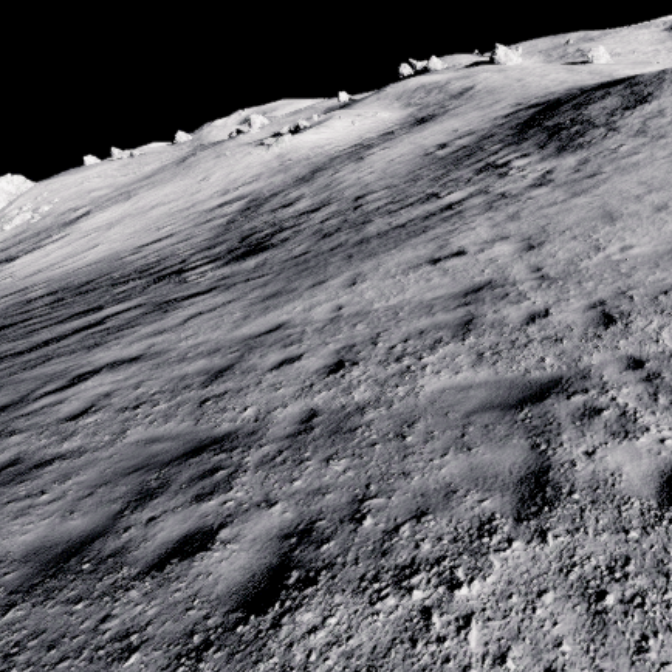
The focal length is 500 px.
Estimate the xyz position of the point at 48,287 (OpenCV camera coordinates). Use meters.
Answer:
(-12.71, -2.33, 23.52)

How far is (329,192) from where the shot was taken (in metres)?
25.4

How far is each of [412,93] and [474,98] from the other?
51.1ft

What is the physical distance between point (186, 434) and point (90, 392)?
10.6 ft

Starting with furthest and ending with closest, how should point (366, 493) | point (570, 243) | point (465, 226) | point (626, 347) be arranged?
point (465, 226) → point (570, 243) → point (626, 347) → point (366, 493)

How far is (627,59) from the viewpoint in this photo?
201 ft

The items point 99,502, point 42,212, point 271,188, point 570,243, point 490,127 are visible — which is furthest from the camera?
point 42,212

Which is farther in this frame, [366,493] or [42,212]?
[42,212]

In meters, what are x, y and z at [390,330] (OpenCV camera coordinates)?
(0.98, -0.12, 8.52)

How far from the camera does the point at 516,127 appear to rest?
2394cm

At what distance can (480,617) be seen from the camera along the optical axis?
3.14m

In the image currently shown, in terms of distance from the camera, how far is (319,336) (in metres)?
9.11

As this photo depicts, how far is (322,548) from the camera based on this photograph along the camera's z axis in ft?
13.2

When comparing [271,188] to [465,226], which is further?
[271,188]

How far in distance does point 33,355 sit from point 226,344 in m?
5.73

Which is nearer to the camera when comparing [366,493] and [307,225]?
[366,493]

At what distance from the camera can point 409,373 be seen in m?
6.95

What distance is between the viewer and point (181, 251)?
2251 centimetres

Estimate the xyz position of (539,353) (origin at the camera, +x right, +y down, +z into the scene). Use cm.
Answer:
(281, 23, 659)

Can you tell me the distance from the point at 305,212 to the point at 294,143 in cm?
2108

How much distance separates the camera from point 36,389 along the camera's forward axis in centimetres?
1013

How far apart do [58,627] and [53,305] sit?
17509mm

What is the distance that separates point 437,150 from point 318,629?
86.3 feet
